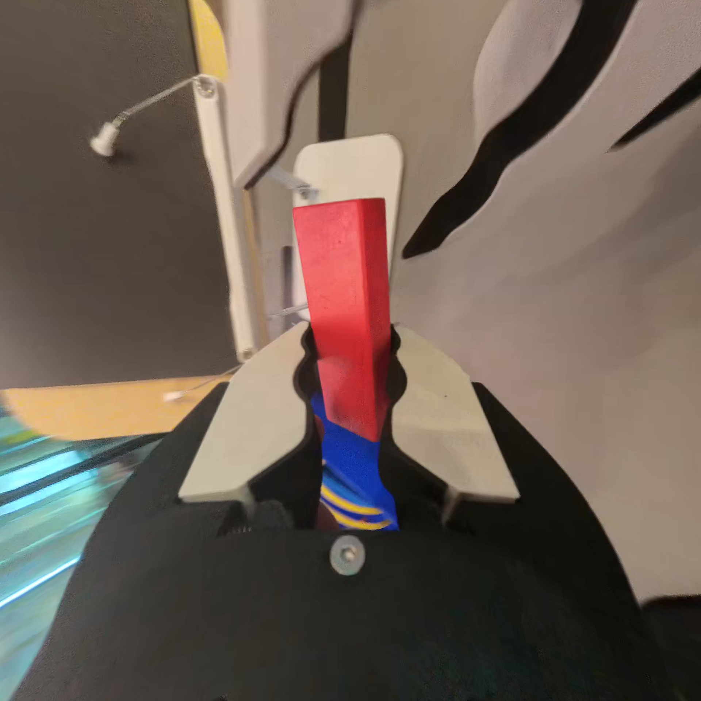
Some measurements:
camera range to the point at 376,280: 0.10 metres
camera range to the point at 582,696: 0.04 metres
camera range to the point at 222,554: 0.05 metres
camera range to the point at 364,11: 0.29 metres
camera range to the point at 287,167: 0.41 metres
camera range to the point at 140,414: 0.28 metres
